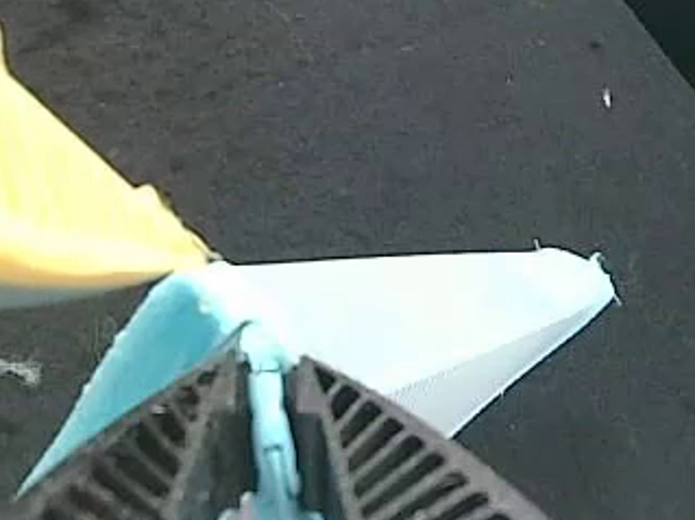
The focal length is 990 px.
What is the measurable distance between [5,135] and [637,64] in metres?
0.42

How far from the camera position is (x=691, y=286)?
0.43 metres

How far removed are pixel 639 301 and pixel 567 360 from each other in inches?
1.87

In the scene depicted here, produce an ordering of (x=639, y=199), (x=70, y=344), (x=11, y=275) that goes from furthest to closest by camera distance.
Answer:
1. (x=639, y=199)
2. (x=70, y=344)
3. (x=11, y=275)

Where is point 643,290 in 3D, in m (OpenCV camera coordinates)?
(0.125, 0.013, 0.421)

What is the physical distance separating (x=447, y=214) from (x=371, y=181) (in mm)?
35

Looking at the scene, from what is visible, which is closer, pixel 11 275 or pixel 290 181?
pixel 11 275

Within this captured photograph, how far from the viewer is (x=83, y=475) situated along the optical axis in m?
0.11

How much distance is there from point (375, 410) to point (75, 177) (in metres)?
0.04

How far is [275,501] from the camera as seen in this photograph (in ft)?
0.43

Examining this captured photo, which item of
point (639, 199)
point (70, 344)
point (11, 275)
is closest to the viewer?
point (11, 275)

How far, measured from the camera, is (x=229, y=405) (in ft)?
0.41

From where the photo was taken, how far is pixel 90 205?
0.12m

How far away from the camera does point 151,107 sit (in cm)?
38.1

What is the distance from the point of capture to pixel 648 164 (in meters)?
0.45

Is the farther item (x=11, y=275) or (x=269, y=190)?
(x=269, y=190)

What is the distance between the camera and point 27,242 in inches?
4.18

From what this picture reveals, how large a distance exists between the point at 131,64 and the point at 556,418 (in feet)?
0.71

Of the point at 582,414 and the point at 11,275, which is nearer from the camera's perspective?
the point at 11,275

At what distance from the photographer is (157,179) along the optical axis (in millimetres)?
370

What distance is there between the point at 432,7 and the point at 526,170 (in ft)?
0.30

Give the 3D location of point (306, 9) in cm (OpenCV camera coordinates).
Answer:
(-1.8, -11.0, 42.8)

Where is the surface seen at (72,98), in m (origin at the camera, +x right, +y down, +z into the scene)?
(-0.104, -0.061, 0.372)
